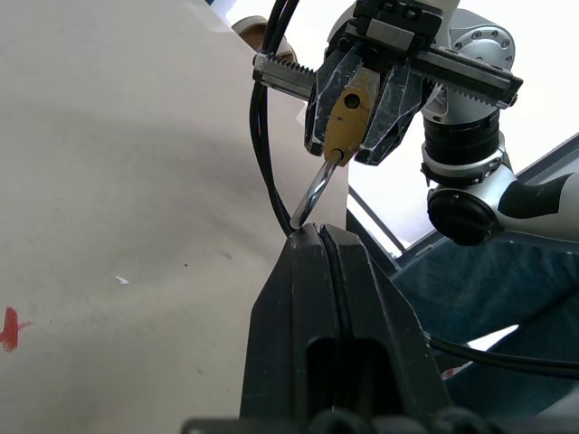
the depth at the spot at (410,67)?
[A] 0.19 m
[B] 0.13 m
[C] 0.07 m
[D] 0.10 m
B
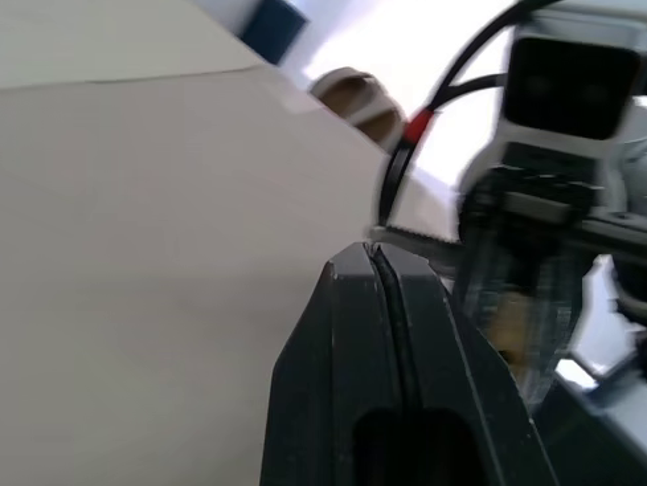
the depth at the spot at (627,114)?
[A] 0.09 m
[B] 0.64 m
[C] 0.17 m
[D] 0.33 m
C
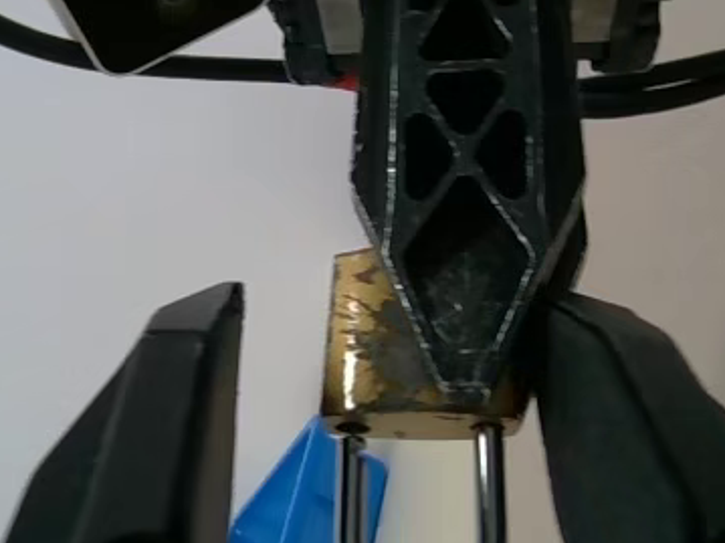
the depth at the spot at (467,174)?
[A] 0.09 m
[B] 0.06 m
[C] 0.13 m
A
